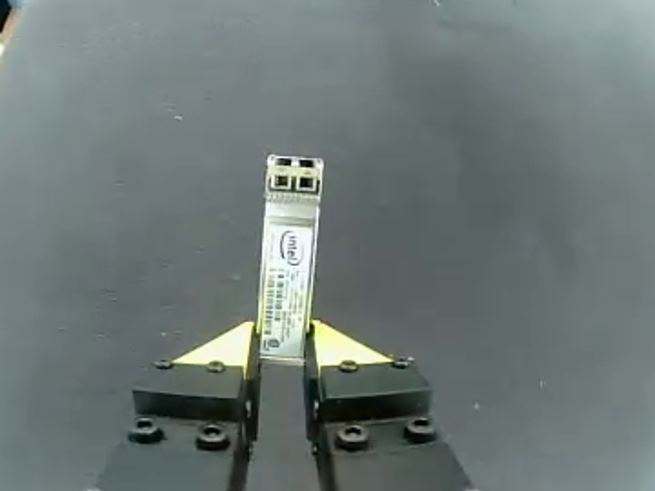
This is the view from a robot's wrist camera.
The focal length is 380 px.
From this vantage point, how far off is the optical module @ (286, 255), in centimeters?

It's 9.8 cm away.

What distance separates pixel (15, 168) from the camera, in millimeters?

Its depth is about 151 mm.

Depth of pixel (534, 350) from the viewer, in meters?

About 0.155 m.

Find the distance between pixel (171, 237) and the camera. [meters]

0.153 m from the camera.

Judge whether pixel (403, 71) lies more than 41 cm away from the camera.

No

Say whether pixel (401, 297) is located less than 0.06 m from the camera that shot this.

No

